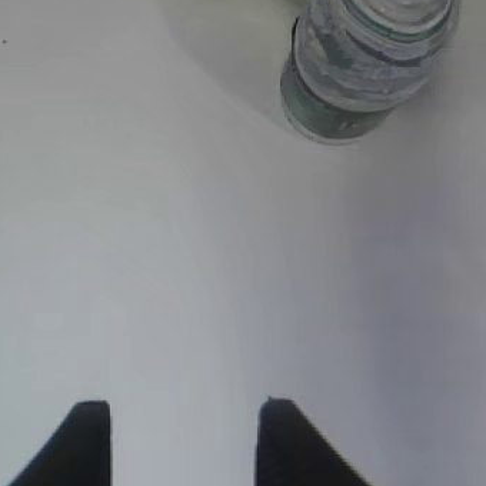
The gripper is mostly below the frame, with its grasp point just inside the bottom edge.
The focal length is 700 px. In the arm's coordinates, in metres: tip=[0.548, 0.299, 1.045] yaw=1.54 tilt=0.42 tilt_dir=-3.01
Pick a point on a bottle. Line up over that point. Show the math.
Bottle: pixel (373, 32)
Going straight down, the gripper lands at: (209, 353)
Gap right in the picture ≈ 0.059 m
Gap up in the picture ≈ 0.126 m
Picture right, in the arm's axes = (cos(yaw), sin(yaw)) = (cos(1.54), sin(1.54)) = (0.031, 1.000)
Picture up, in the arm's axes = (-sin(yaw), cos(yaw)) = (-1.000, 0.031)
Move = gap right * picture right + gap up * picture up = 0.059 * (0.031, 1.000) + 0.126 * (-1.000, 0.031) = (-0.124, 0.063) m
Goal = tip + move = (0.548, 0.299) + (-0.124, 0.063) = (0.424, 0.362) m
Distance to move = sqrt((-0.124)^2 + 0.063^2) = 0.139 m
Already lined up (within 0.02 m)? 0.139 >= 0.02, so no
